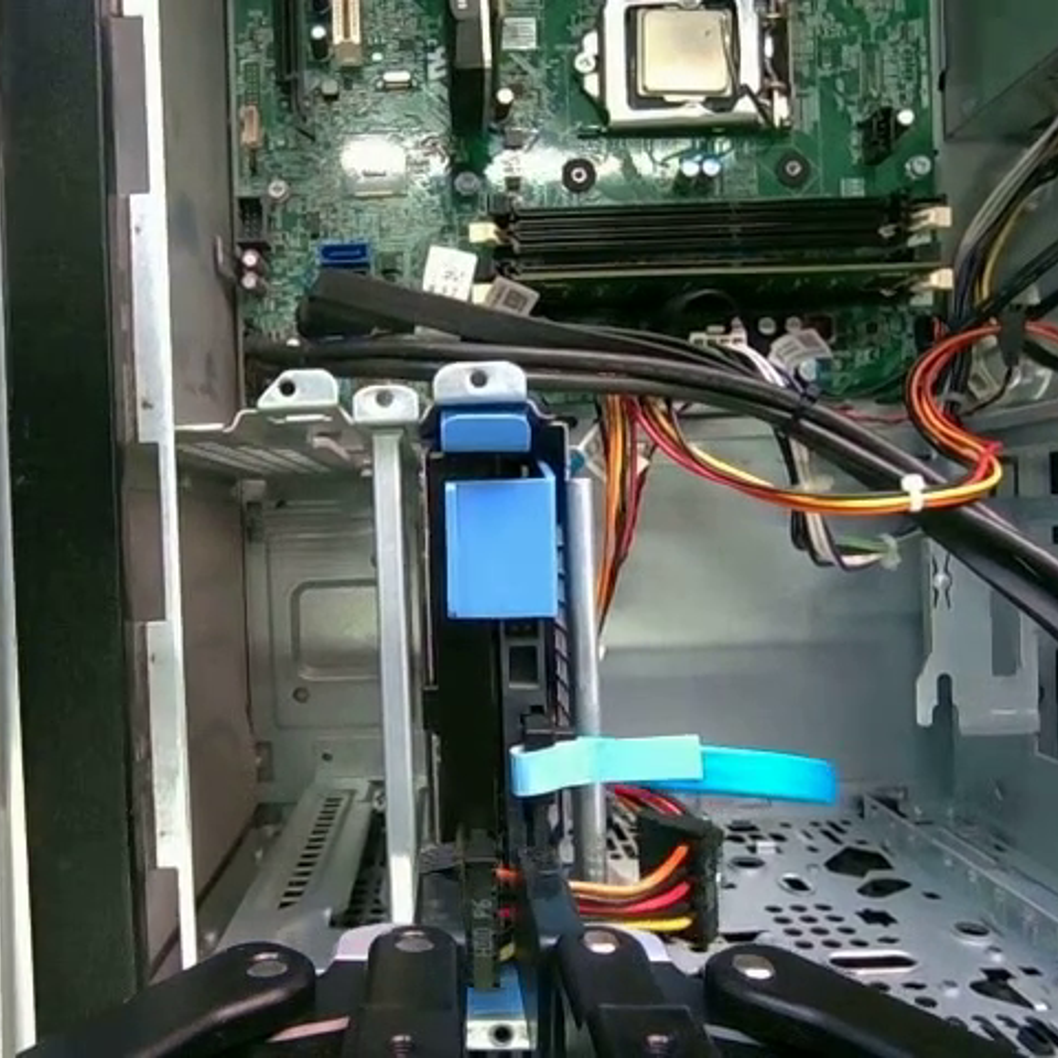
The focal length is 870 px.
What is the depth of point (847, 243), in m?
0.29
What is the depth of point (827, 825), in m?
0.31
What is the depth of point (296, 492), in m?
0.32
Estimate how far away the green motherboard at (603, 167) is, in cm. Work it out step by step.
Physical span ≈ 24.3 cm
Edges: (236, 167), (933, 167)
Apparent span = 933 - 236 = 697 px
Distance from the camera = focal length × physical span / apparent span = 870 × 24.3 / 697 = 30.3 cm
